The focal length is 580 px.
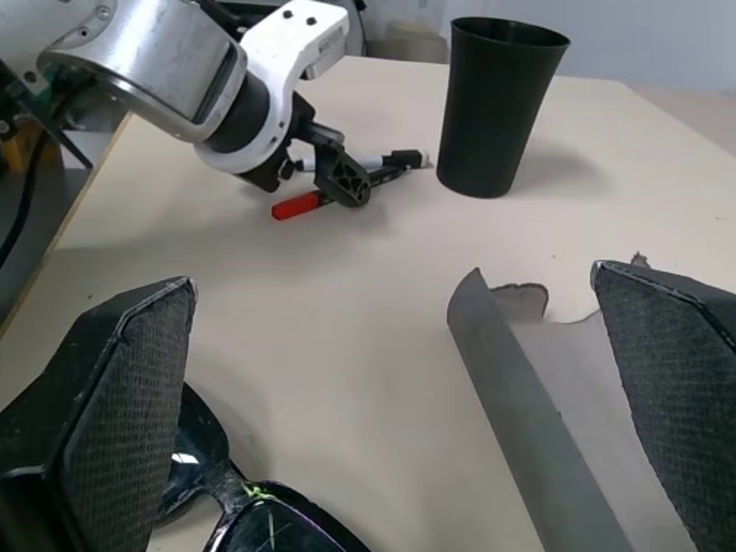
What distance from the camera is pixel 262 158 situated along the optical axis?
0.310 m

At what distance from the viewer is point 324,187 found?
36.6 cm

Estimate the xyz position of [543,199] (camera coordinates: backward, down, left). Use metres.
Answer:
(-0.441, -0.058, -0.133)

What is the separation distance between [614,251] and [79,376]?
381mm

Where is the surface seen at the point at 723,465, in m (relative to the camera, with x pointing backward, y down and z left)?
(-0.072, 0.023, -0.043)

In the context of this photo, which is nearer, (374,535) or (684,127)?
(374,535)

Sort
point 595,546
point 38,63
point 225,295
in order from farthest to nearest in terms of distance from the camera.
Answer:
point 225,295 > point 38,63 > point 595,546

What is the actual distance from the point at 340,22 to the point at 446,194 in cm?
15.7

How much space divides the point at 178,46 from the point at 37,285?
147 mm

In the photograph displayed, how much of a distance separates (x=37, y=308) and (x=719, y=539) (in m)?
0.291

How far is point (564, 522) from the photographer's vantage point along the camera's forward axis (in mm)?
203

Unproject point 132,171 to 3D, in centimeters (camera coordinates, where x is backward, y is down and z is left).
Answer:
(-40.3, -7.5, 16.9)

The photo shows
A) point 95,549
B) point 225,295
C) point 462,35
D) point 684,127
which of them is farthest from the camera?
point 684,127

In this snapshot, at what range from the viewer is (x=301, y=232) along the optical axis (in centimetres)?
36.1

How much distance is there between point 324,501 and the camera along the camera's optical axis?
0.214 meters

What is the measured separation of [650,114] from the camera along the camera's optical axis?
0.657m

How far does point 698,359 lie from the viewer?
0.076 m

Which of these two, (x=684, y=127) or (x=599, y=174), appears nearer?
(x=599, y=174)

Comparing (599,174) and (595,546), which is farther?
(599,174)

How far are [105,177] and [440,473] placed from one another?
0.304m

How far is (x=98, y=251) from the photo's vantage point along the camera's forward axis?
1.055 feet

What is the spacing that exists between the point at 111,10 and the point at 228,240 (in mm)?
145

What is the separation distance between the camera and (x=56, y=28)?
0.728 ft
